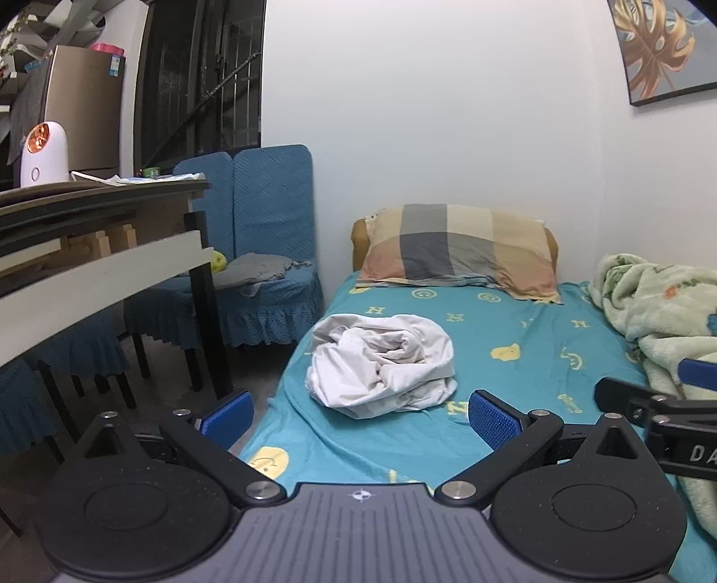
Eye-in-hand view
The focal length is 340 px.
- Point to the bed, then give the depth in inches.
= (516, 323), 30 inches
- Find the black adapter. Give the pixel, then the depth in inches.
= No black adapter in view.
